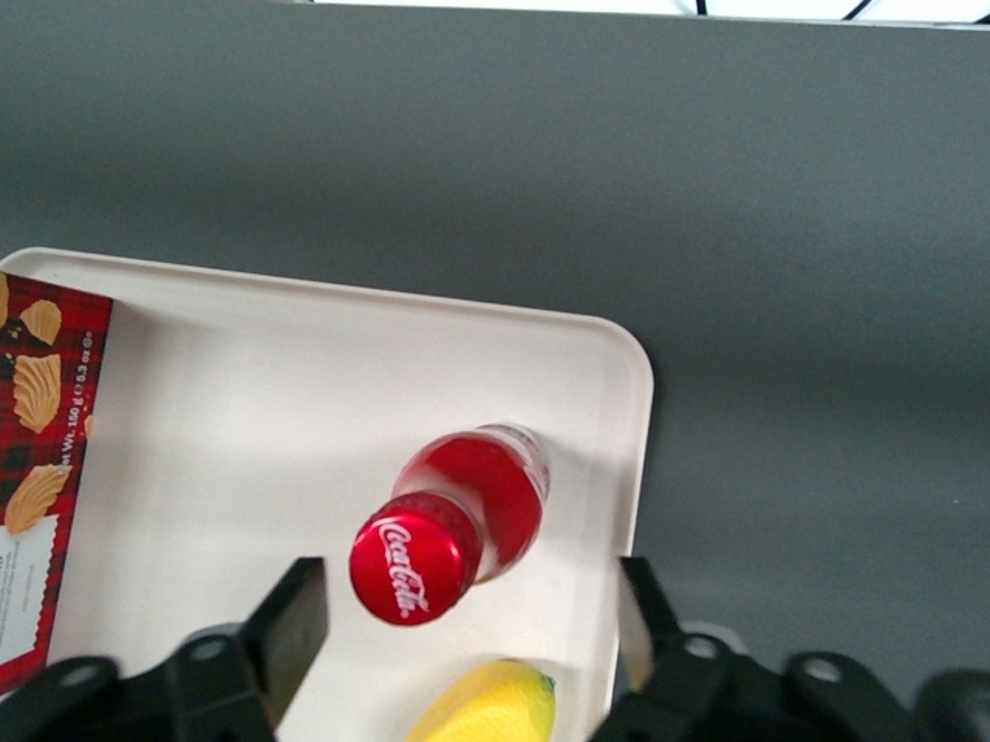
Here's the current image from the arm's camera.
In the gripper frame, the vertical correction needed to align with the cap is 2.0 cm up.
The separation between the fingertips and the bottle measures 3.4 cm.
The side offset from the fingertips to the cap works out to 0.7 cm to the left.
